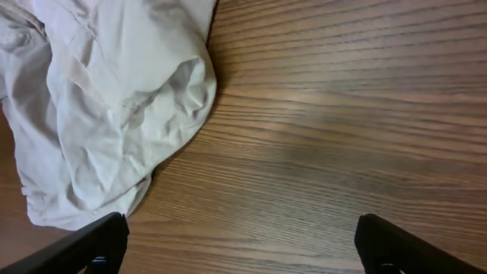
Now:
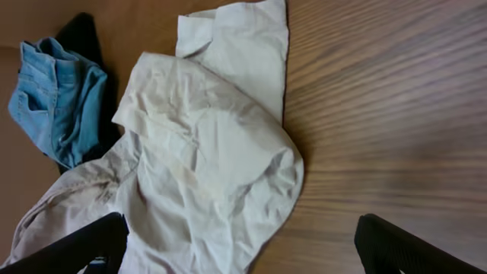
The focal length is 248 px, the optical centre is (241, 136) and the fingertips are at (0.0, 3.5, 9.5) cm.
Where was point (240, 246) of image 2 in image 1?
[130, 160]
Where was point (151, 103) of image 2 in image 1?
out of view
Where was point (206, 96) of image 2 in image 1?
out of view
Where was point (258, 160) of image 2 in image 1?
[164, 64]
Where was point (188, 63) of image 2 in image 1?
out of view
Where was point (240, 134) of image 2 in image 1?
[148, 29]
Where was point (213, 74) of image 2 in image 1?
out of view
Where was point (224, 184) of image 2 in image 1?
[120, 88]
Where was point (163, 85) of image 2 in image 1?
out of view
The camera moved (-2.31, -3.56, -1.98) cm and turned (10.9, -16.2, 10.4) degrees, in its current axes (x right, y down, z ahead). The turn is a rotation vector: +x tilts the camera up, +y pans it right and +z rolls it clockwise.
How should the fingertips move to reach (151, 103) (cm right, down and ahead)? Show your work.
In image 1: out of view, so can't triangulate
Depth by eye ≈ 31.0 cm
Right of the camera = (x − centre x) × depth / focal length = (151 − 241) × 31.0 / 248 = -11.2 cm
Down from the camera = (y − centre y) × depth / focal length = (103 − 136) × 31.0 / 248 = -4.1 cm
Offset = (right, down, depth) − fingertips = (-11.2, -4.1, 31.0) − (0.0, 3.5, 9.5) = (-11.2, -7.6, 21.5) cm
Between the fingers? no
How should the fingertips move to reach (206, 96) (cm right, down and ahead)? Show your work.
In image 1: out of view, so can't triangulate
Depth by eye ≈ 27.7 cm
Right of the camera = (x − centre x) × depth / focal length = (206 − 241) × 27.7 / 248 = -3.9 cm
Down from the camera = (y − centre y) × depth / focal length = (96 − 136) × 27.7 / 248 = -4.5 cm
Offset = (right, down, depth) − fingertips = (-3.9, -4.5, 27.7) − (0.0, 3.5, 9.5) = (-3.9, -8.0, 18.2) cm
Between the fingers? no
